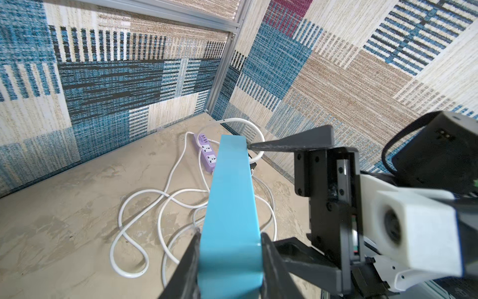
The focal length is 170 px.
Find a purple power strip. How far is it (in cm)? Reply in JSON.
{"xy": [208, 155], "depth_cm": 60.8}
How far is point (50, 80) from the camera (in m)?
0.308
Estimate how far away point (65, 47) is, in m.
0.299
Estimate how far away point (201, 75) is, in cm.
69.7
